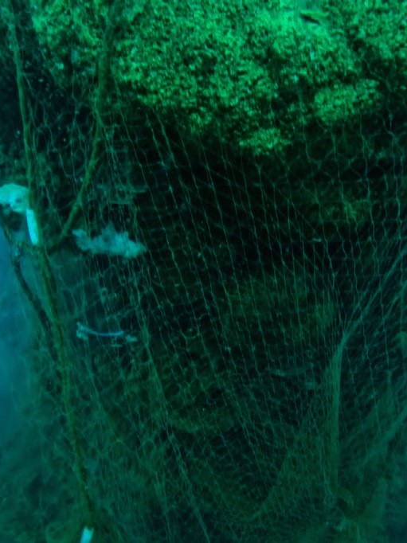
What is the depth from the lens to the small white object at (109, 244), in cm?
221.1
